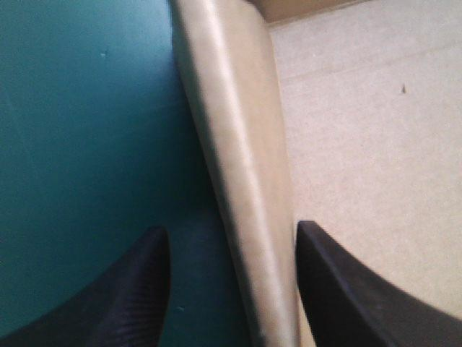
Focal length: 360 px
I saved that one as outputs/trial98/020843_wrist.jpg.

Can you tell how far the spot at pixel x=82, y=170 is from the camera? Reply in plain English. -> I'd say 0.147 m.
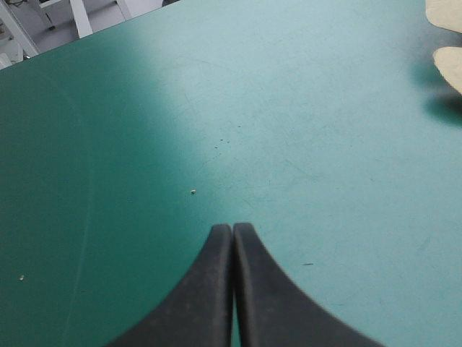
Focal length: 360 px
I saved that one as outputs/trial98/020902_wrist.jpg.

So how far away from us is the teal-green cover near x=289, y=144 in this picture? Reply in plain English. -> Estimated at 0.419 m.
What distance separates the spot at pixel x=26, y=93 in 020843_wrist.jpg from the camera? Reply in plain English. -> Estimated at 0.139 m.
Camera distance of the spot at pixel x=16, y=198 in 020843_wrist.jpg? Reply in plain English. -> About 0.146 m.
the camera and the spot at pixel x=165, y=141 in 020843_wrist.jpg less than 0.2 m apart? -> Yes
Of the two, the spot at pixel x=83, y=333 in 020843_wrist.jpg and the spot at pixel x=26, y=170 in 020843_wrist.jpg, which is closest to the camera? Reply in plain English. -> Pretty sure it's the spot at pixel x=83, y=333 in 020843_wrist.jpg.
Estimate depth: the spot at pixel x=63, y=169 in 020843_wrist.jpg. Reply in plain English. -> I'd say 0.146 m.
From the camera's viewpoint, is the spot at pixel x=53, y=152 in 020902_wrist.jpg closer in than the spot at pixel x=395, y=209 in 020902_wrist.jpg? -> No
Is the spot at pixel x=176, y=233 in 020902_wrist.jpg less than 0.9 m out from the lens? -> Yes
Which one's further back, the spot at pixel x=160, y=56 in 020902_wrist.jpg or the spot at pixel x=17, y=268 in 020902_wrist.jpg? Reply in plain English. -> The spot at pixel x=160, y=56 in 020902_wrist.jpg is farther.
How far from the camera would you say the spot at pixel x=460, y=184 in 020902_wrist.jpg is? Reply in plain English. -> Estimated at 0.346 m.
